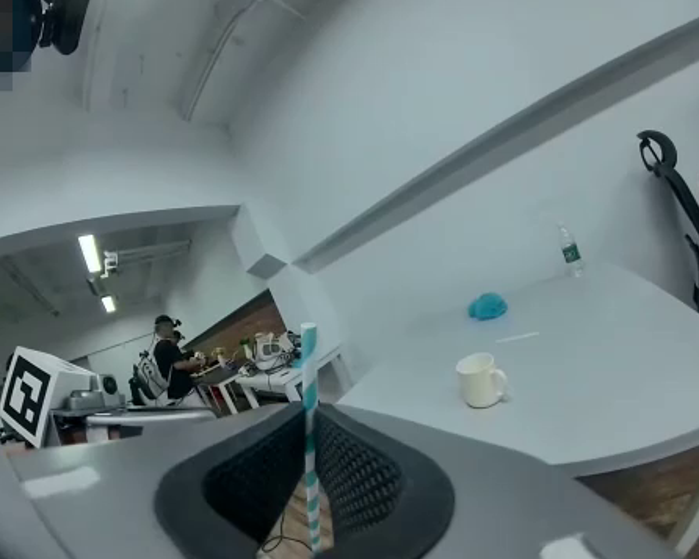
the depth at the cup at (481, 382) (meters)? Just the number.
0.44

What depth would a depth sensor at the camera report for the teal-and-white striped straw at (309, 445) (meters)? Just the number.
0.09

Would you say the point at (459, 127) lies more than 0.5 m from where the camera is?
yes

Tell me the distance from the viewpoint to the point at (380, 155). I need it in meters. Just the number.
1.30

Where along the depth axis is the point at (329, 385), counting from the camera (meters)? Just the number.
1.99

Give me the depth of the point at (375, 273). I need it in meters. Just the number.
1.66

